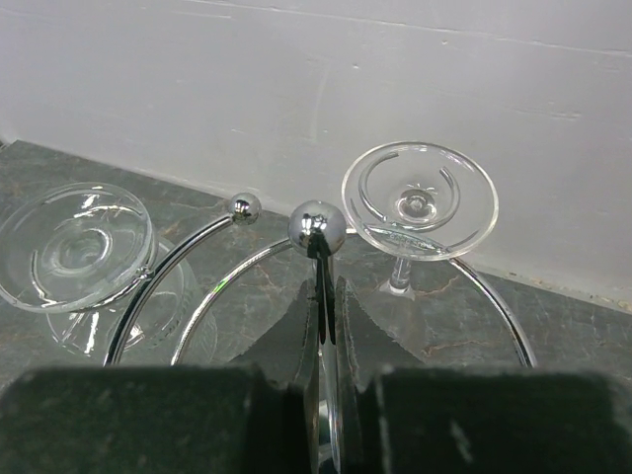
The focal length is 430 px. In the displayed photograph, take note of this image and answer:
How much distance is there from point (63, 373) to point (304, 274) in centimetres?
43.1

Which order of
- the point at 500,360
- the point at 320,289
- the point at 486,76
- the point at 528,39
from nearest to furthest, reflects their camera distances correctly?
1. the point at 320,289
2. the point at 528,39
3. the point at 486,76
4. the point at 500,360

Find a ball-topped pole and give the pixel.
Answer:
(316, 225)

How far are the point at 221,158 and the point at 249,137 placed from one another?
0.059 metres

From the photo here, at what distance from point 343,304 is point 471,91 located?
11.20 inches

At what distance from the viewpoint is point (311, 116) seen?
41.5cm

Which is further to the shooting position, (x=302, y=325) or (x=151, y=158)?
(x=151, y=158)

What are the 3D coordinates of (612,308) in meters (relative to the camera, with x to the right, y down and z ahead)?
(0.298, 0.072, 0.412)

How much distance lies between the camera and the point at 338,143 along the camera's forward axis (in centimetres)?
42.8

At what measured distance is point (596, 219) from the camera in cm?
37.1

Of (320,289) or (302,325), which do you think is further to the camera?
(320,289)

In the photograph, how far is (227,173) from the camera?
1.733 feet

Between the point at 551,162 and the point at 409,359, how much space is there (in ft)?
1.104

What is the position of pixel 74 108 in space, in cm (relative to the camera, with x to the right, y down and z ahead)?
(-30.7, -16.4, 55.3)

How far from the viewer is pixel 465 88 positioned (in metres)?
0.336

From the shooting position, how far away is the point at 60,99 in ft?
1.804

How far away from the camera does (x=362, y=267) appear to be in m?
0.464

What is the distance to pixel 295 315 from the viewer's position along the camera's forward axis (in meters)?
0.107
